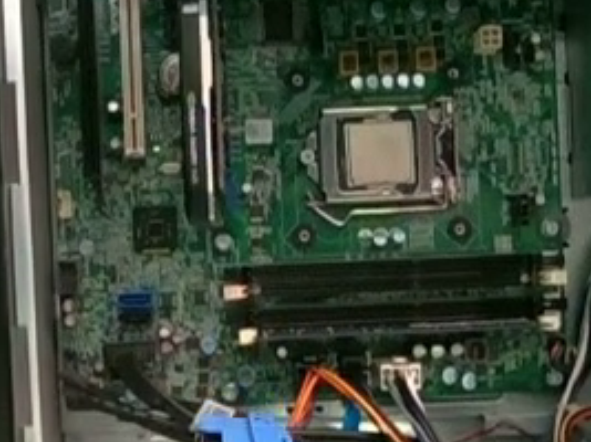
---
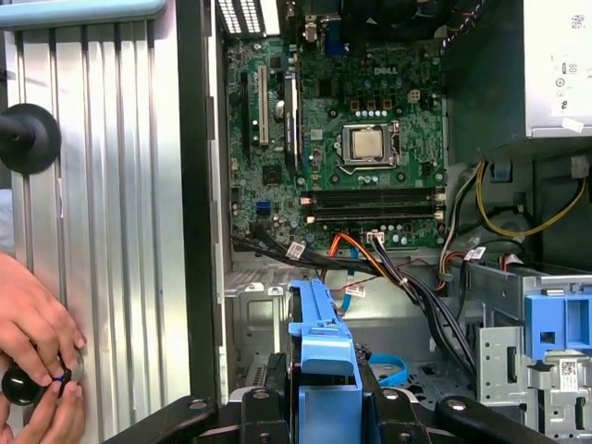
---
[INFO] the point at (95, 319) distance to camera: 44.5 cm
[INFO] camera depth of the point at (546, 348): 26.5 cm
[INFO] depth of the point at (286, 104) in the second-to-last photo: 42.8 cm
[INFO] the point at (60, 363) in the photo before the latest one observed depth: 40.5 cm
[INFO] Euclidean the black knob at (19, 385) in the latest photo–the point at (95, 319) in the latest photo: 10.1 cm
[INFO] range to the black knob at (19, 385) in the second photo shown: 41.1 cm
